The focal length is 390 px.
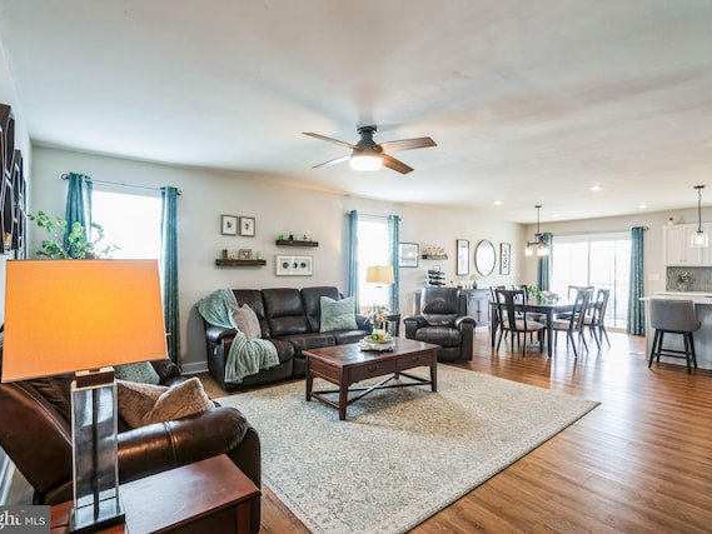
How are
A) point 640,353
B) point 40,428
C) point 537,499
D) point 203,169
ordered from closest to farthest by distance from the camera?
point 40,428
point 537,499
point 203,169
point 640,353

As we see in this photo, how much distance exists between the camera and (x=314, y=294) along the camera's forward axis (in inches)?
220

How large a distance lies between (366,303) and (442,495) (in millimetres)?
4652

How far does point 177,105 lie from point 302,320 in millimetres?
3080

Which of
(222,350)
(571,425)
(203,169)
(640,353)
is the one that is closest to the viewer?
(571,425)

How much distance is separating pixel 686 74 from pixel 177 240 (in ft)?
16.2

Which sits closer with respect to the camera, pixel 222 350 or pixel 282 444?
pixel 282 444

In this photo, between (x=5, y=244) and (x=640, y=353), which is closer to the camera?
(x=5, y=244)

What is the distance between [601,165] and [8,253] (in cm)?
555

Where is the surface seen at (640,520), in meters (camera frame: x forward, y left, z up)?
(2.00, -1.49, -1.33)

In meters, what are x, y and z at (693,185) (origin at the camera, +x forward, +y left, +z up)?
(5.36, -4.77, 1.15)

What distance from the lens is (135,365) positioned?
2.83m

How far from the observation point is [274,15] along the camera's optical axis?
191cm

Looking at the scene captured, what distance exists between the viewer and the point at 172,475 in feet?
4.72

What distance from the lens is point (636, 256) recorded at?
8013mm

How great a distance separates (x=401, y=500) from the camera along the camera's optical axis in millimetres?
2173

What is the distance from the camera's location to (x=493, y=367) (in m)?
5.14

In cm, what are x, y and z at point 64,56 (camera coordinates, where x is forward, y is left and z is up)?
(233, 172, 125)

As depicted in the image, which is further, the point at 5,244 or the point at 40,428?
the point at 5,244

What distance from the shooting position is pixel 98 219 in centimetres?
440

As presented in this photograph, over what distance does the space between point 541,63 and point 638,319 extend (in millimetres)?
7642

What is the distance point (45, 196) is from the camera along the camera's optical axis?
13.4 ft

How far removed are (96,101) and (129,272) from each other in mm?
2566
